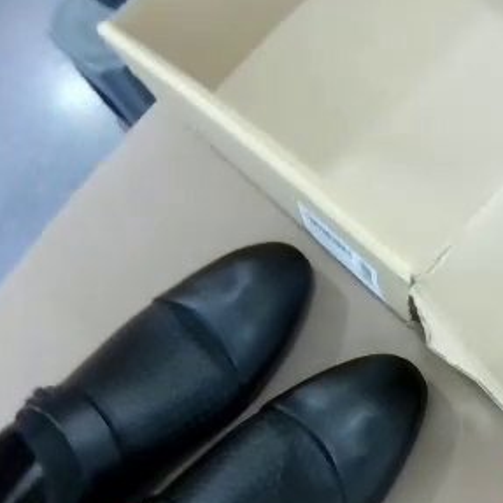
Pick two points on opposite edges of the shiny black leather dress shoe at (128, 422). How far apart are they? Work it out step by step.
Actual span ≈ 7.2 cm
Endpoints: (81, 365), (165, 468)
Apparent span = √((165 - 81)² + (468 - 365)²) = 133 px
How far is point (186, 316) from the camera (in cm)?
34.8
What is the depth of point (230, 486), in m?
0.311
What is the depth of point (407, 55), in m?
0.374
